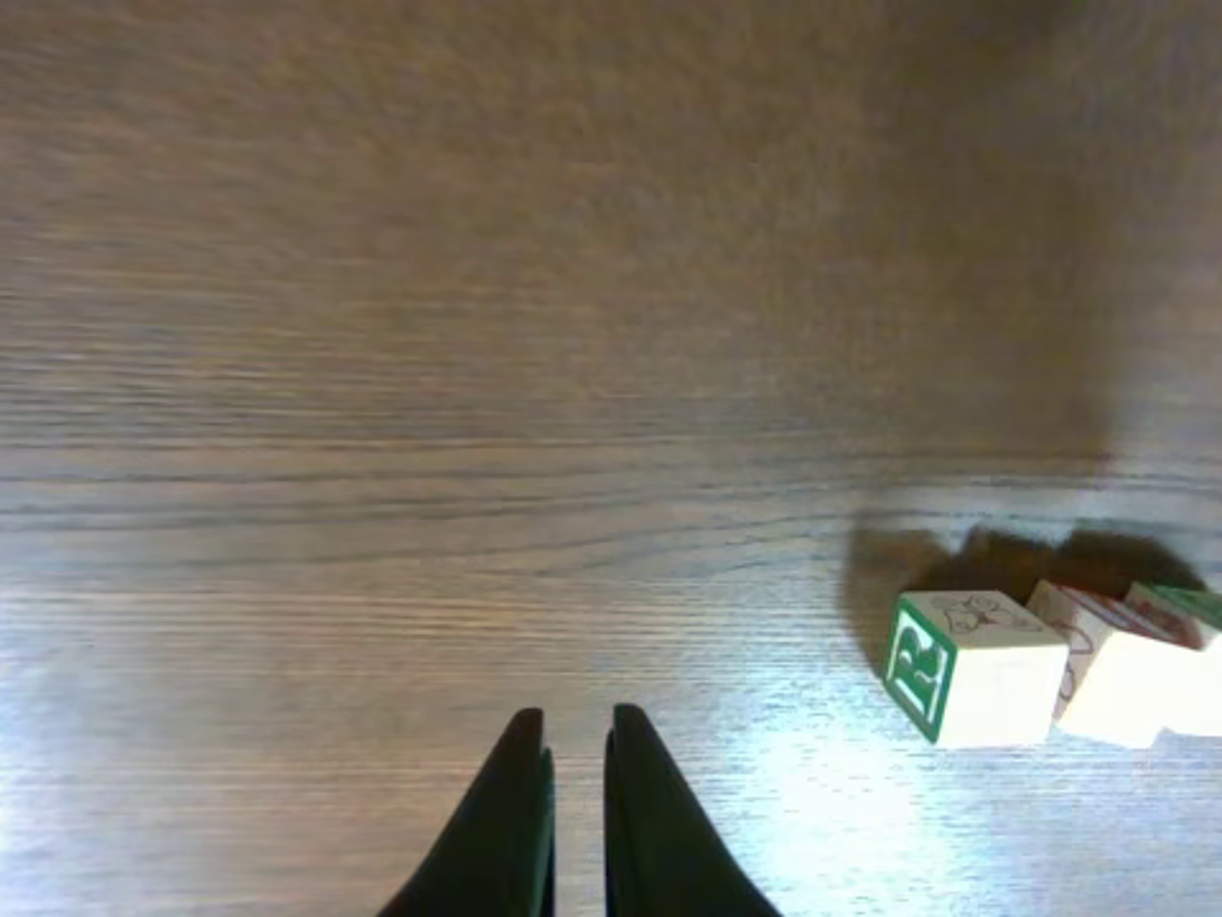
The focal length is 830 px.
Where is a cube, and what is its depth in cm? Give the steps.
Pixel: (976, 658)
Edge pixels: (976, 592), (976, 745)
Apparent size = 745 - 592 = 153 px
True size ~ 4.0 cm
Distance = focal length * true size / apparent size = 830 * 4.0 / 153 = 21.7 cm
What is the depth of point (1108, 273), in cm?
20.8
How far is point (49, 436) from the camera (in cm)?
18.2
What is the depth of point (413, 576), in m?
0.20
